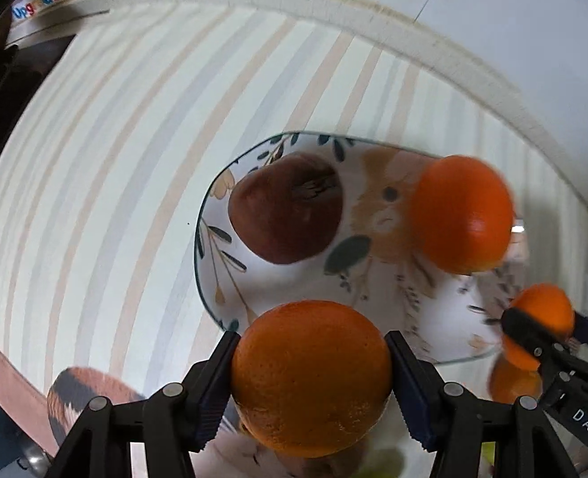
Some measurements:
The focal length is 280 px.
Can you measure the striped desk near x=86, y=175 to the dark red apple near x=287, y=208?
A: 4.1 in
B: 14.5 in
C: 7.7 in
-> C
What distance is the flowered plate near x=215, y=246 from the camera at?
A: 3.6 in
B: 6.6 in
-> B
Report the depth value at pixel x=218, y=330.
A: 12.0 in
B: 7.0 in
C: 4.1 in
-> B
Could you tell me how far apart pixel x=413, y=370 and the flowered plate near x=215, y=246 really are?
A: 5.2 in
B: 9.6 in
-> A
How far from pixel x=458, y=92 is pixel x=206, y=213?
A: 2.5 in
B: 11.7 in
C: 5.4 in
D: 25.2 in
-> B
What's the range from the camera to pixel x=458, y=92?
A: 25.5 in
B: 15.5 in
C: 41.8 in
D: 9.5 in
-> D
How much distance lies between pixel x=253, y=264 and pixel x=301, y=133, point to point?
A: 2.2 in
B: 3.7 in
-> B
